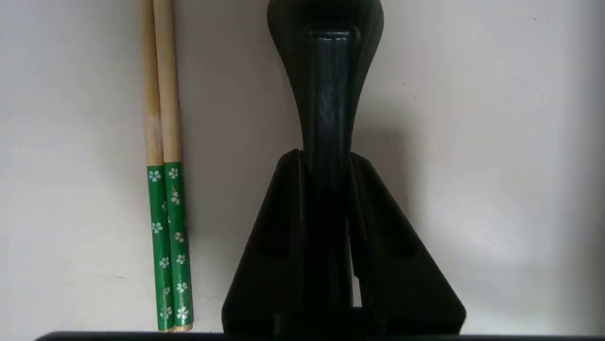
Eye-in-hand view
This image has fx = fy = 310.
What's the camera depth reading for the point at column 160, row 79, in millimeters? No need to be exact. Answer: Estimated at 132 millimeters.
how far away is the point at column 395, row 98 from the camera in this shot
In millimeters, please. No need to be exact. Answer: I'd estimate 139 millimeters.
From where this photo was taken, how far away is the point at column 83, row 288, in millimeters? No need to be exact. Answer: About 140 millimeters.
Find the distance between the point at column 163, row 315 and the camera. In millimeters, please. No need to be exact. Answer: Roughly 127 millimeters from the viewpoint.
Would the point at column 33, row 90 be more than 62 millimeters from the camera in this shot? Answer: yes
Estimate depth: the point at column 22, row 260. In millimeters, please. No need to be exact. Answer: That's 140 millimeters.
